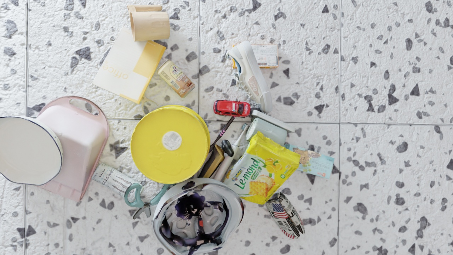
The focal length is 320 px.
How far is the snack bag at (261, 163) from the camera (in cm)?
99.9
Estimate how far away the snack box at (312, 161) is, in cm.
109.1
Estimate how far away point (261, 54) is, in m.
1.052
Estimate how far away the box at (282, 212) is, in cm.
107.6
